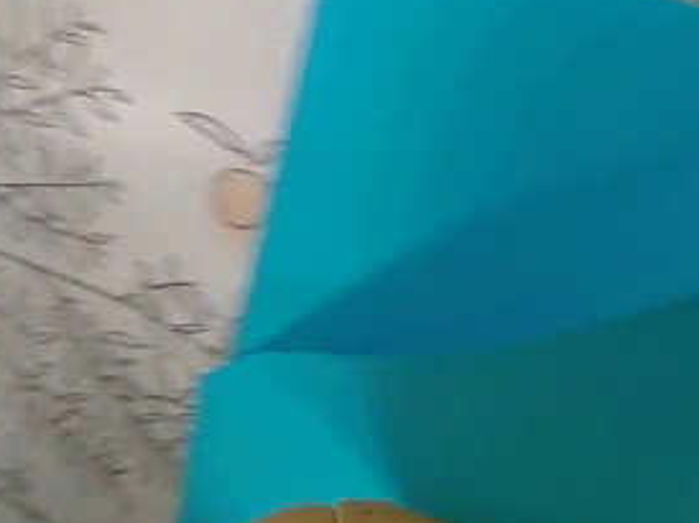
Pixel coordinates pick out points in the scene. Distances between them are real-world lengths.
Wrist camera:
The distance of the spot at pixel (98, 501) from the spot at pixel (121, 93) is about 6.5 cm.
The distance between the lens and the spot at pixel (391, 75) is 10.9 cm.
Between the spot at pixel (98, 501) and the spot at pixel (307, 44), the object deeper in the scene is the spot at pixel (98, 501).
From where the picture was taken, the spot at pixel (118, 422) is about 15.2 cm away.
Of the spot at pixel (205, 77) and the spot at pixel (488, 202), the one with the larger depth is the spot at pixel (205, 77).
Measured from the camera, the spot at pixel (121, 93) is 13.7 cm away.
The distance of the spot at pixel (205, 77) from the spot at pixel (391, 75) is about 2.9 cm.
